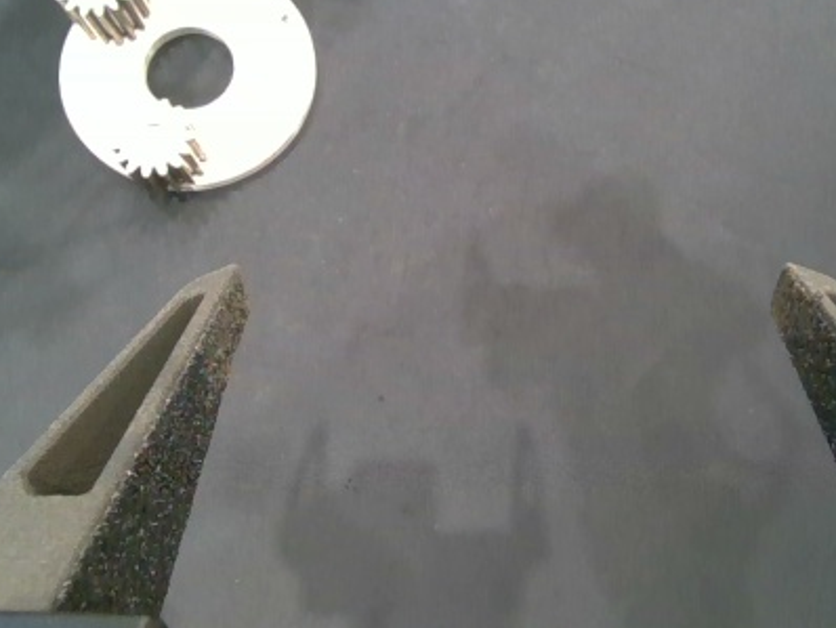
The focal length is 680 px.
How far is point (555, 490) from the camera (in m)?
0.356
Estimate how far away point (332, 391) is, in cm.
35.7
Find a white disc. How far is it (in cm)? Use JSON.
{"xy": [215, 1], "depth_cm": 38.2}
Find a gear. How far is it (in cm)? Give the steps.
Pixel: (158, 156)
Endpoints: (141, 127), (194, 180)
Size in the image = √((194 - 141)² + (180 - 127)²) = 75 px
True size ≈ 3.9 cm
Depth = focal length × true size / size in the image = 680 × 3.9 / 75 = 35.4 cm
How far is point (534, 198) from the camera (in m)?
0.383
